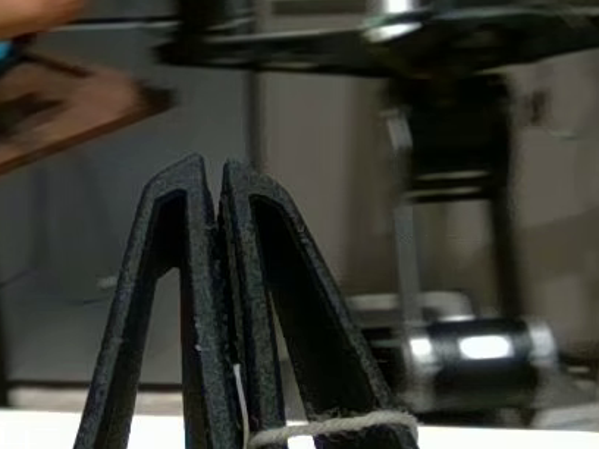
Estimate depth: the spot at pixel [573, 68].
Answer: It's roughly 67.8 in from the lens.
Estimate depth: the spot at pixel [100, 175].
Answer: It's roughly 70.8 in from the lens.
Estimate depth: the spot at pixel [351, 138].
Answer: It's roughly 70.6 in from the lens.
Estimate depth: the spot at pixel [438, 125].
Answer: It's roughly 53.2 in from the lens.
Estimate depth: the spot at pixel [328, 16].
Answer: It's roughly 65.7 in from the lens.
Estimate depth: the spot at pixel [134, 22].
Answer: It's roughly 64.6 in from the lens.
